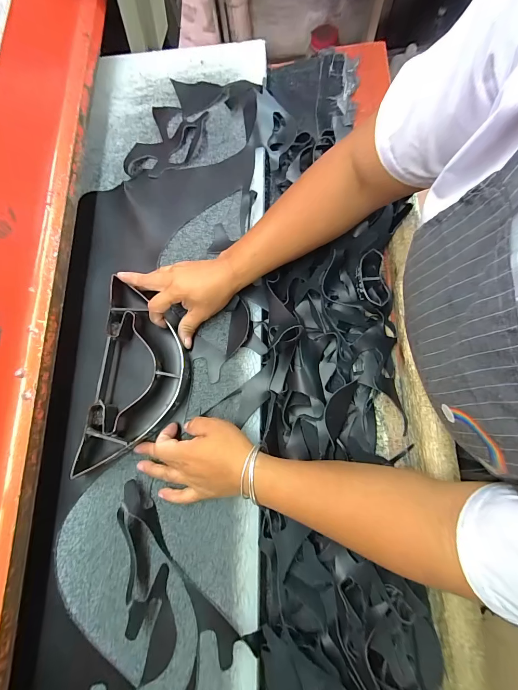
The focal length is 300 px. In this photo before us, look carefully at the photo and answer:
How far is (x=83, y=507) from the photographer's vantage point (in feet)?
1.279

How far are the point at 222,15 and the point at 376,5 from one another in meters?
0.749

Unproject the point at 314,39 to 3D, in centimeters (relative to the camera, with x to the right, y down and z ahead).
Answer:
(26.6, -145.3, 144.1)

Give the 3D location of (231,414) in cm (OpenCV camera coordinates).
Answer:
(-3.6, 9.2, 40.3)

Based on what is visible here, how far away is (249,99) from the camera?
0.500m

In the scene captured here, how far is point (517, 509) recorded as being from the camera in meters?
0.221

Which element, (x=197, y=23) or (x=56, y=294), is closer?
(x=56, y=294)

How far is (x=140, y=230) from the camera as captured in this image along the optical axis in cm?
49.3

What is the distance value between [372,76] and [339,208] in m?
0.367

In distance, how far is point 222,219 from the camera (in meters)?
0.472

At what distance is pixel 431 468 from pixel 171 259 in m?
0.448

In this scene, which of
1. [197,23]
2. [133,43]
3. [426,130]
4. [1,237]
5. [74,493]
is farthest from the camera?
[197,23]

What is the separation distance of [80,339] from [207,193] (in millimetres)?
317

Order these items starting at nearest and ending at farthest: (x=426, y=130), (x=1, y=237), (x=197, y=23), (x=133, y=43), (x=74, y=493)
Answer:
(x=426, y=130) → (x=1, y=237) → (x=74, y=493) → (x=133, y=43) → (x=197, y=23)

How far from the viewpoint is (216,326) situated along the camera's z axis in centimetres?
43.4

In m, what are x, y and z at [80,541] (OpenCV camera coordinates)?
(-0.225, 0.248, 0.381)

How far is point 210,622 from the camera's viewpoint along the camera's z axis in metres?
0.352

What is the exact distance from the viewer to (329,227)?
1.275 ft

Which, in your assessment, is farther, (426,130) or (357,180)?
(357,180)

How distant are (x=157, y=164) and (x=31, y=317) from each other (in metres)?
0.314

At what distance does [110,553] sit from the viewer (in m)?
0.377

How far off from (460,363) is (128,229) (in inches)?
19.61

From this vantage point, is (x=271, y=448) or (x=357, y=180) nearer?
(x=357, y=180)
